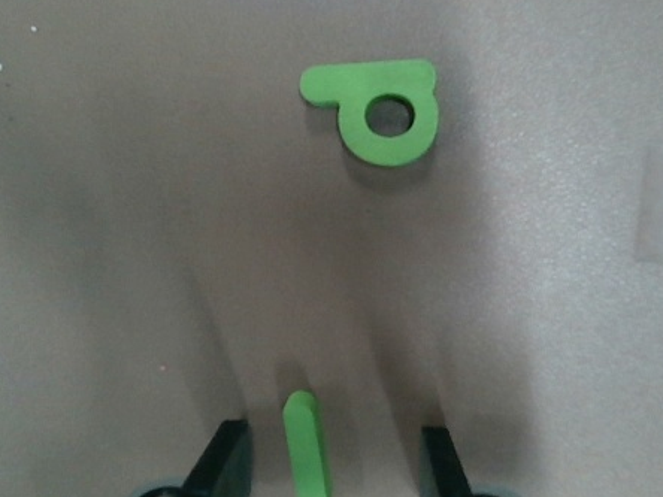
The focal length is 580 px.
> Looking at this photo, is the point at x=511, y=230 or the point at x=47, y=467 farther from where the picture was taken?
the point at x=47, y=467
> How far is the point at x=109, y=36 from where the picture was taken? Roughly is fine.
approximately 15 centimeters
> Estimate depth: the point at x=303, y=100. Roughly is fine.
approximately 15 centimeters
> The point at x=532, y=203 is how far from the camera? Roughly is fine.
approximately 14 centimeters
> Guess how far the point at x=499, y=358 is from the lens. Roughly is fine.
approximately 15 centimeters
